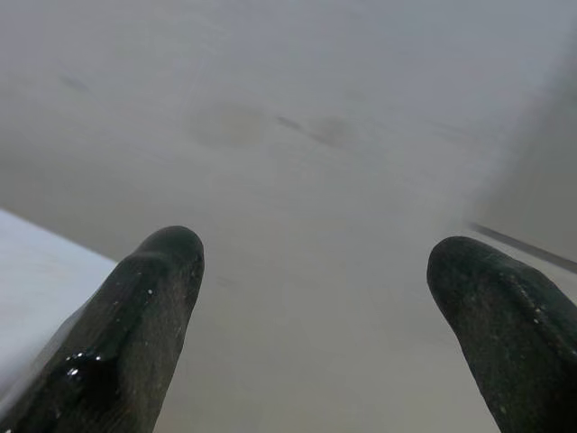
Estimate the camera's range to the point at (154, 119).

approximately 0.351 m

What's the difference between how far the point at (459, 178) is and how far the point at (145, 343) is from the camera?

approximately 0.227 m

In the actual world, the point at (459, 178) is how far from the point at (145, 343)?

approximately 0.282 m

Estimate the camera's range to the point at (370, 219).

approximately 0.321 m

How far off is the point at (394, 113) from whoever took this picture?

approximately 0.291 m

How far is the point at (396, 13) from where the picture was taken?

approximately 0.270 m

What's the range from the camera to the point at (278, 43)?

approximately 0.300 m

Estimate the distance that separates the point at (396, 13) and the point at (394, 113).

approximately 0.072 m

